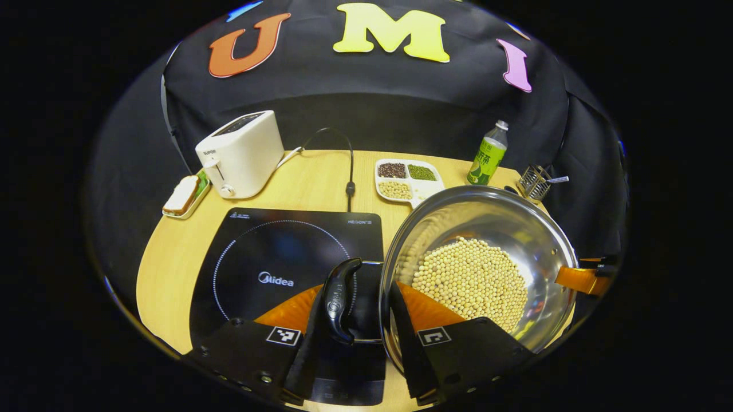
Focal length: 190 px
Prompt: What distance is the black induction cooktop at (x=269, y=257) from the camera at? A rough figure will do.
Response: Its depth is about 20 centimeters.

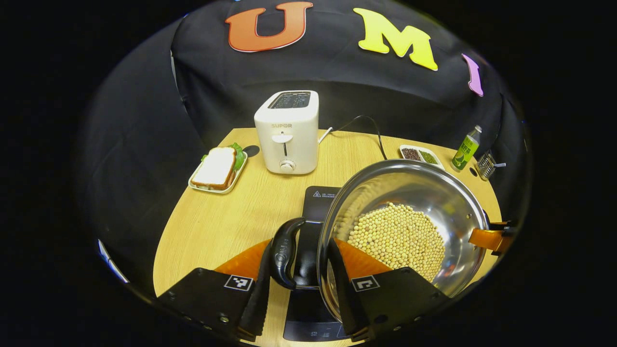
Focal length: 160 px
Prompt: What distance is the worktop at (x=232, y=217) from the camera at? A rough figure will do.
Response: Its depth is about 27 centimeters.

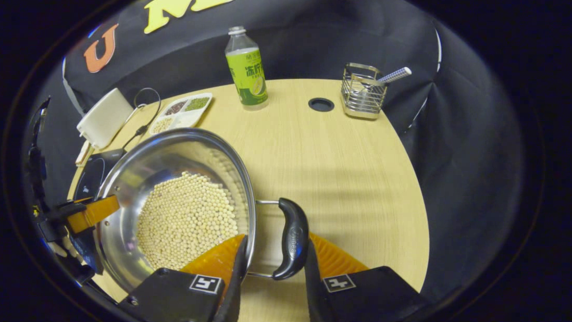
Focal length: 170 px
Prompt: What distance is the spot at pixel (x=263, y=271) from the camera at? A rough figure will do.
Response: Its depth is about 16 centimeters.

